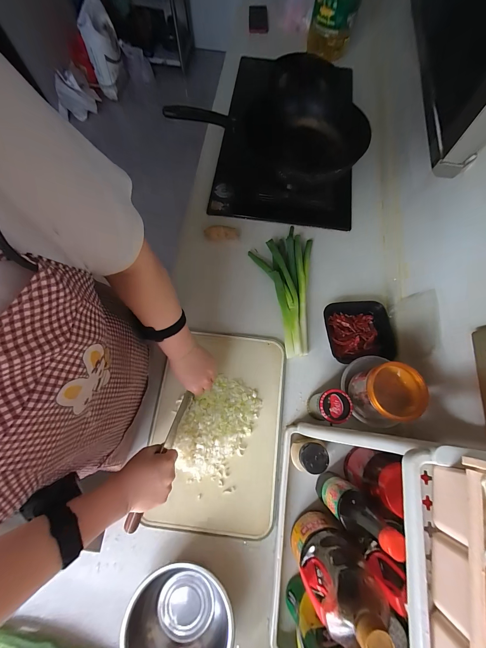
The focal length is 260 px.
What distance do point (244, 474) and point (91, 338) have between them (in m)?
0.455

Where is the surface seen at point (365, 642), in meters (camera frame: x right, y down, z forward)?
(0.135, 0.352, 0.286)

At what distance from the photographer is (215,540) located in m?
0.513

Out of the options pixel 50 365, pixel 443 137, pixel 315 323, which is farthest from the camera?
pixel 315 323

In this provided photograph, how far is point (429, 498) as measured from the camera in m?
0.307

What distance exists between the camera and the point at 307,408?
1.958ft

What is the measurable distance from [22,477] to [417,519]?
15.92 inches

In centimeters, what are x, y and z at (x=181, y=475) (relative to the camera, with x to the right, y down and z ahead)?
(-13.0, 32.1, 54.7)

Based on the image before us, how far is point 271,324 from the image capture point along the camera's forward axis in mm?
660

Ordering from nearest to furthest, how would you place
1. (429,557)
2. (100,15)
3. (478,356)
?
(429,557)
(478,356)
(100,15)

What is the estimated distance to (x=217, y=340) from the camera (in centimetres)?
64.5

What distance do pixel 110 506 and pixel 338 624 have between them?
1.104 feet

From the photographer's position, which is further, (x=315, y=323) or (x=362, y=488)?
(x=315, y=323)

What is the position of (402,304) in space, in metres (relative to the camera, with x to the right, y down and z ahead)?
(0.382, -0.048, 0.619)

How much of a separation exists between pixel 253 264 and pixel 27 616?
0.854 m

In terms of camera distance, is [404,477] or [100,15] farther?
[100,15]

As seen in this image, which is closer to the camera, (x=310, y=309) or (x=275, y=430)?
(x=275, y=430)

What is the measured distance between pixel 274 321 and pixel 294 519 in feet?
1.412

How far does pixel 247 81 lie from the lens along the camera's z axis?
0.893m

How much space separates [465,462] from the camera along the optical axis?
0.257 m

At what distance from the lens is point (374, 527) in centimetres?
37.5

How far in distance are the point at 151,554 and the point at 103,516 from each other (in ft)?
0.784

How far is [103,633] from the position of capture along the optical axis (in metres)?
0.476
